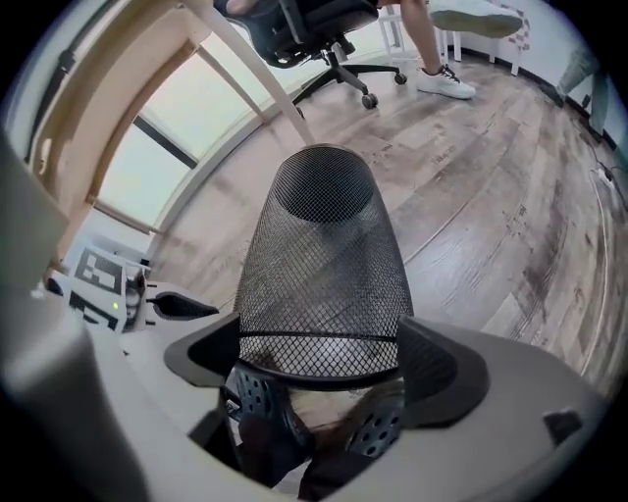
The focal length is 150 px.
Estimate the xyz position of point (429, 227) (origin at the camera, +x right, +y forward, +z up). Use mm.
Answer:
(241, 269, 41)

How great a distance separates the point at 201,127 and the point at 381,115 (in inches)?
51.37

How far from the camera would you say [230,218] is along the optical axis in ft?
1.808

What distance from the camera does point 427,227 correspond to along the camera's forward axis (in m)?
0.270

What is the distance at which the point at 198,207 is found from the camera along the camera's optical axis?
752mm

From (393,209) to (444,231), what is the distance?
0.401 ft

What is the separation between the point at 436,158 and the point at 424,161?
40mm

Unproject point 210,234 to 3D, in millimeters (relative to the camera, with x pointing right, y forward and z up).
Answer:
(-463, 575, 56)

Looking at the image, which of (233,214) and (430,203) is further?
(233,214)

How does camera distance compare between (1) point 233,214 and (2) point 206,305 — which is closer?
(2) point 206,305

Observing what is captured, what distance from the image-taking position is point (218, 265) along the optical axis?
481mm

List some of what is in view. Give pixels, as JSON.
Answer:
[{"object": "wastebasket", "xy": [324, 264]}]

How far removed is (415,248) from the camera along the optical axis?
0.882 feet

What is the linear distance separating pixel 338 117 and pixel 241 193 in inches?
21.50

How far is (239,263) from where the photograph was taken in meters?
0.439

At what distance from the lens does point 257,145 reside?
71.8 centimetres

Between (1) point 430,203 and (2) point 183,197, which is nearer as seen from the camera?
(1) point 430,203

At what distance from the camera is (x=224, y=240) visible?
51.4 centimetres
